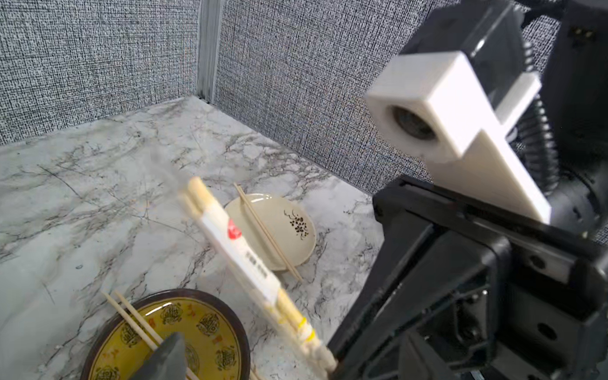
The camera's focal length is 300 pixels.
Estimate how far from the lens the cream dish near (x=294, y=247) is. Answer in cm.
Around 45.6 cm
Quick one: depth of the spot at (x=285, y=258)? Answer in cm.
Around 42.9 cm
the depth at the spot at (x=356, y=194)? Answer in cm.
Around 61.4 cm
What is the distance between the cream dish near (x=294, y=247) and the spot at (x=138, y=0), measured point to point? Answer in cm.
Around 53.8 cm
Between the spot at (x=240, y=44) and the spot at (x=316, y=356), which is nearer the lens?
The spot at (x=316, y=356)
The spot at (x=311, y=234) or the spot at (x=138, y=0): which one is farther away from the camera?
The spot at (x=138, y=0)
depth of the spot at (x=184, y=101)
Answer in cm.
Around 69.6 cm
